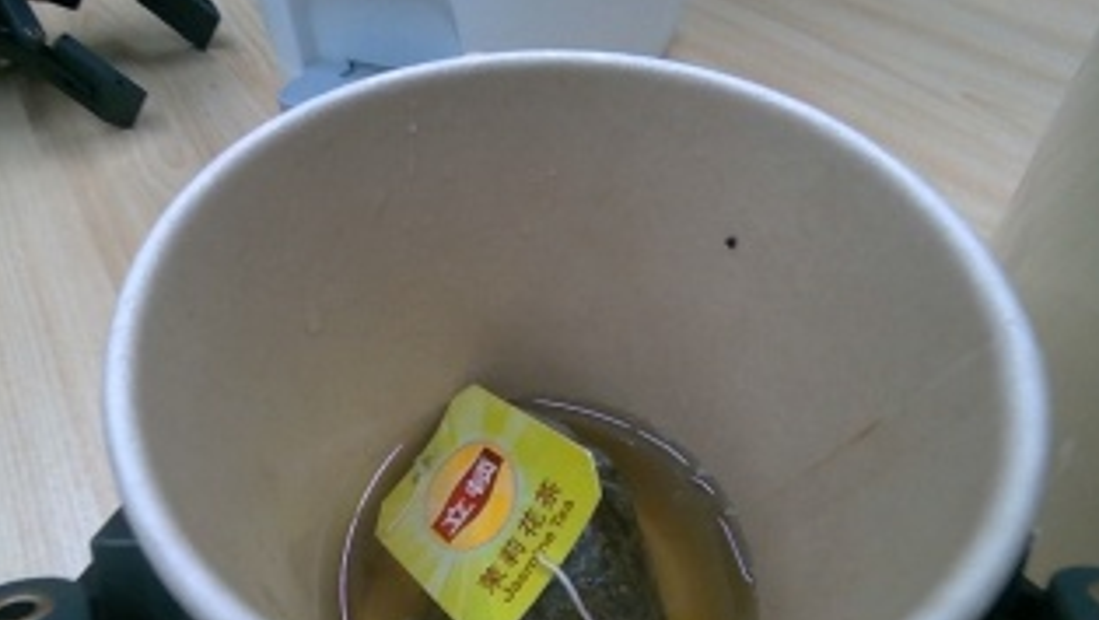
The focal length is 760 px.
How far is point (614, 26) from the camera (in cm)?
28.4
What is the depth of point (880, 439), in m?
0.082
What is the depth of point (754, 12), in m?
0.376
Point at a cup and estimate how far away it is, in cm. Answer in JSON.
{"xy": [596, 229], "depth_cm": 11.2}
